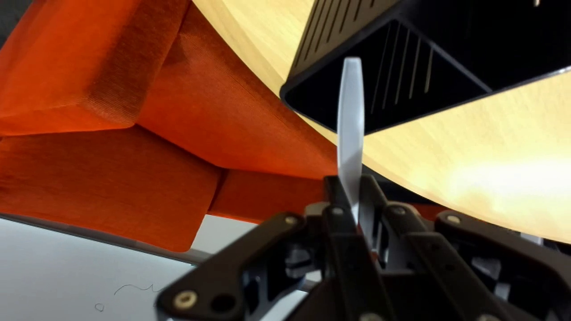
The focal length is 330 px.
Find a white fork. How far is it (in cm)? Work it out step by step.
Pixel: (350, 116)
Edges: (337, 138), (363, 140)
Apparent size = sqrt((363 - 337)^2 + (140 - 138)^2) = 26 px
True size ≈ 1.2 cm
Distance from the camera = focal length * true size / apparent size = 330 * 1.2 / 26 = 15.2 cm
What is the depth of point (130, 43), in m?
0.46
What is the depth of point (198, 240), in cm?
217.5
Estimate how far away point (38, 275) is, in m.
1.70
